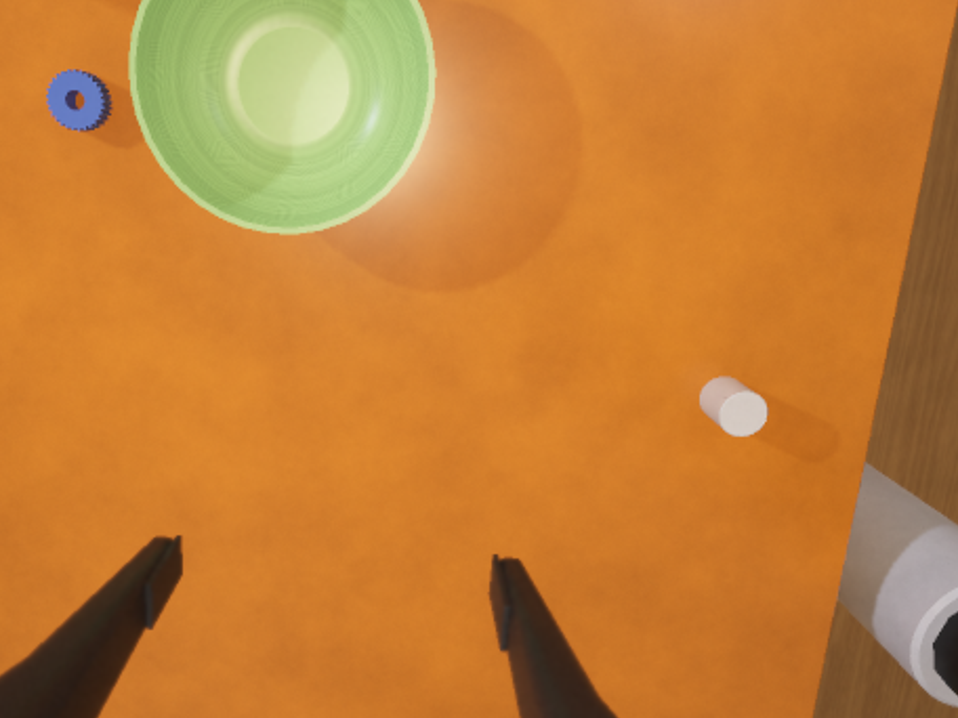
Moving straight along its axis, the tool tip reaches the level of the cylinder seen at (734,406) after 23.2 cm.
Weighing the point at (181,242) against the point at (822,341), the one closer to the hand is the point at (181,242).
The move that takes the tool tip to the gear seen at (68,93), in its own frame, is 15.3 cm left, 11.8 cm up and 24.3 cm forward.
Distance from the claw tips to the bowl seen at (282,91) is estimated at 28.1 cm.
